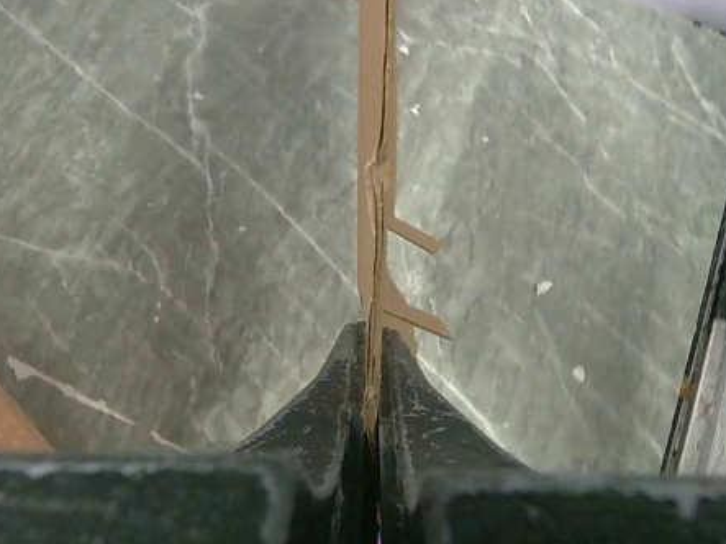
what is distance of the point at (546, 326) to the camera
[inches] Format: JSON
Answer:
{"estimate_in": 18.7}
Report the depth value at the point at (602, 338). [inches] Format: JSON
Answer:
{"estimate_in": 18.7}
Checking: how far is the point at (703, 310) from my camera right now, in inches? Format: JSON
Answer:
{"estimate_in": 19.5}
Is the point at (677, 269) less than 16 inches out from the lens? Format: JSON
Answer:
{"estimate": false}
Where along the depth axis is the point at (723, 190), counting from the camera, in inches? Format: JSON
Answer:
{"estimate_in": 21.6}
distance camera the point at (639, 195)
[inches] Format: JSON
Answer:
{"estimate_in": 21.2}
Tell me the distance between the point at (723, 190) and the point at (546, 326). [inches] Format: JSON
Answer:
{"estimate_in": 8.8}
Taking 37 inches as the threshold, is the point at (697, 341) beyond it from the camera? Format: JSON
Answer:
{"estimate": false}
